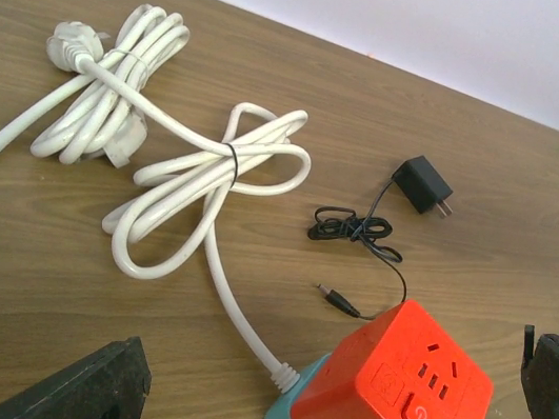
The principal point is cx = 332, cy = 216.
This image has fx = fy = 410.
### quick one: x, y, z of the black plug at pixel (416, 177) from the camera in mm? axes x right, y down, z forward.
(79, -36, 390)

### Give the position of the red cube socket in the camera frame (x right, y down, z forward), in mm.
(26, 72, 163)

